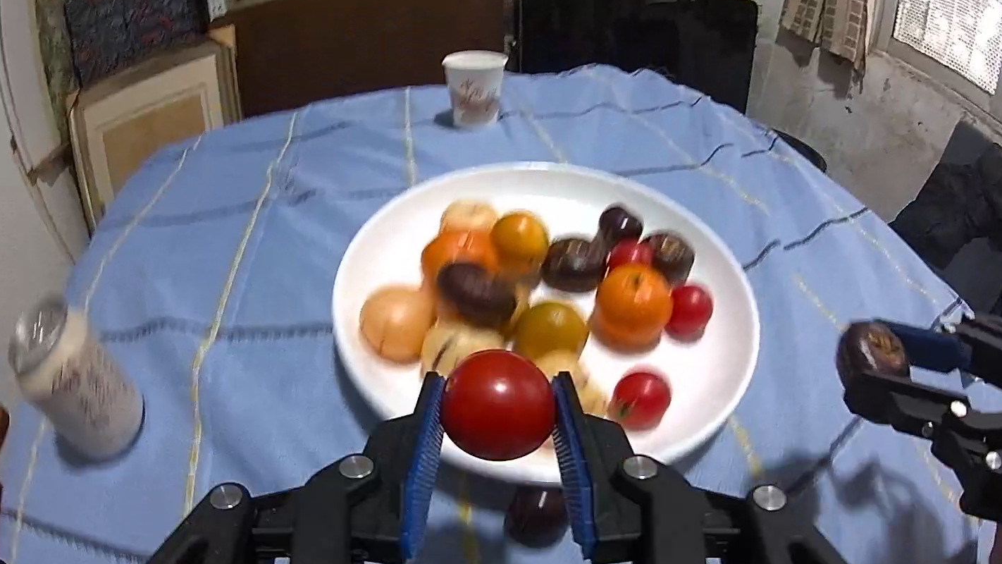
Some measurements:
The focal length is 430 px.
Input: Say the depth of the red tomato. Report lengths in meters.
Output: 0.102 m
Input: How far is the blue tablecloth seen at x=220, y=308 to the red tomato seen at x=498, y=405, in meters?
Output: 0.260 m
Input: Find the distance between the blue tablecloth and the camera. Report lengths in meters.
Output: 0.267 m
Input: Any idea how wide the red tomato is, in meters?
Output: 0.029 m
